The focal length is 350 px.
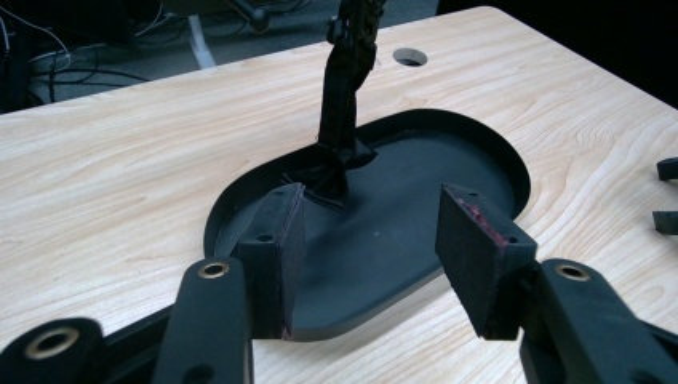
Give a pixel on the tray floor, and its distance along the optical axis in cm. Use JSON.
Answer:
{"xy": [480, 151], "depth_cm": 37.1}

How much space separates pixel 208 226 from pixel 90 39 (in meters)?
1.64

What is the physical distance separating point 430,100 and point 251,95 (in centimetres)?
21.8

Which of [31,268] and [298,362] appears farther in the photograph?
[31,268]

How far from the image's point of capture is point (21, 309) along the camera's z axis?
0.797ft

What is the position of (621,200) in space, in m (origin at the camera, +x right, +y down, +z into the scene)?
(0.284, 0.008, 0.347)

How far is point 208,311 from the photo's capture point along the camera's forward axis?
0.06 meters

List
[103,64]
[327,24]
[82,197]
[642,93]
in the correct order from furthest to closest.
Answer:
[327,24] → [103,64] → [642,93] → [82,197]

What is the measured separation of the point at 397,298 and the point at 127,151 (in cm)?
29.3

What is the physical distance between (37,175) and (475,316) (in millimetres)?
390

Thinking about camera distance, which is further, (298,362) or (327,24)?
(327,24)

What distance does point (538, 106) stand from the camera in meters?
0.44

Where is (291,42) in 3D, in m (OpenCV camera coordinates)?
(-0.236, -0.746, 1.721)

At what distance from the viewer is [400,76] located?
18.00 inches

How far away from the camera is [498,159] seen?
0.36 metres

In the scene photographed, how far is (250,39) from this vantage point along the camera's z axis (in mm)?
1712

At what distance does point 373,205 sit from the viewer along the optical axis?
0.32 m

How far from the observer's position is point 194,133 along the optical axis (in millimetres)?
364

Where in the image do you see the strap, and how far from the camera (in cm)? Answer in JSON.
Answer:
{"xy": [344, 96], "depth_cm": 21.8}
